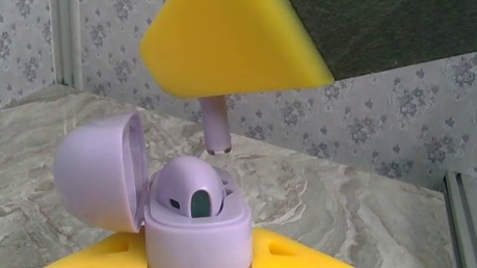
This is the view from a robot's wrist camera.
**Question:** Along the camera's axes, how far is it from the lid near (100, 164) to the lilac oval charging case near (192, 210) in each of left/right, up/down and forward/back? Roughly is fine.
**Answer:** right 16 millimeters / down 8 millimeters / back 1 millimeter

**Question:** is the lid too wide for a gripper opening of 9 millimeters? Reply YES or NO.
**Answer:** YES

